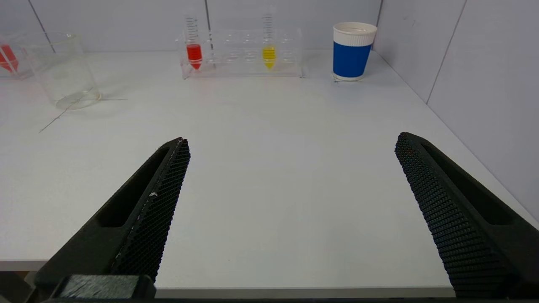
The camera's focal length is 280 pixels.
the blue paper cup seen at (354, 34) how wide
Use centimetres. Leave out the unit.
6.2
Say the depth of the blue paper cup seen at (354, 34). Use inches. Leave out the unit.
18.0
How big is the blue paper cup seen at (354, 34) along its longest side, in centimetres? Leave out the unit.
11.0
